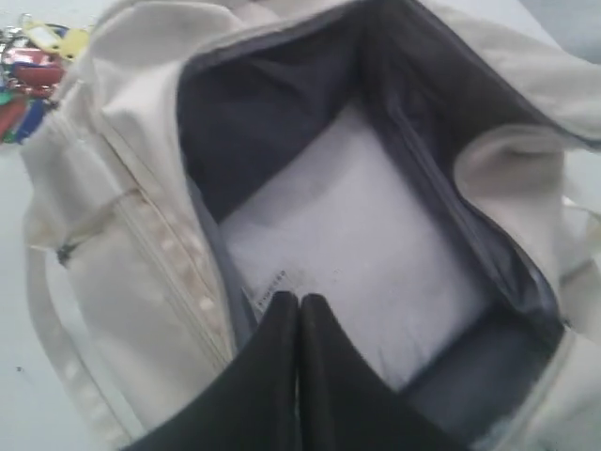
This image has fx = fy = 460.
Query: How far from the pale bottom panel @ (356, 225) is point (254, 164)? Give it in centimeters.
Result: ~10.5cm
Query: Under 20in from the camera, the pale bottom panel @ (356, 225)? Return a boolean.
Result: true
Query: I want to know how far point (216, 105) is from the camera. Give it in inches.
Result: I'd estimate 11.6in.
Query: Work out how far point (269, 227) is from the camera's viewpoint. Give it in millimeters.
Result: The depth is 357mm.
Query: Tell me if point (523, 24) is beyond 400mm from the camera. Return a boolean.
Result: true
